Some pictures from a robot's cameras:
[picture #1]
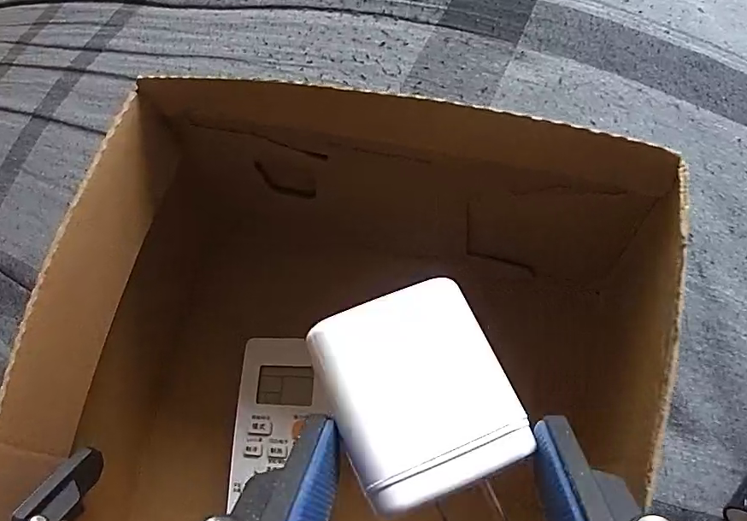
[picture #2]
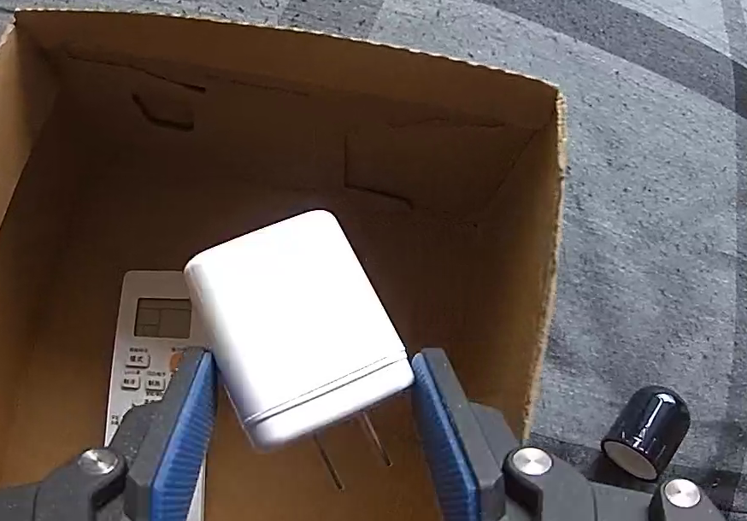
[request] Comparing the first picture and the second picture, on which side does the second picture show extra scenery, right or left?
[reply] right
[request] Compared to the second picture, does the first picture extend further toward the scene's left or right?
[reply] left
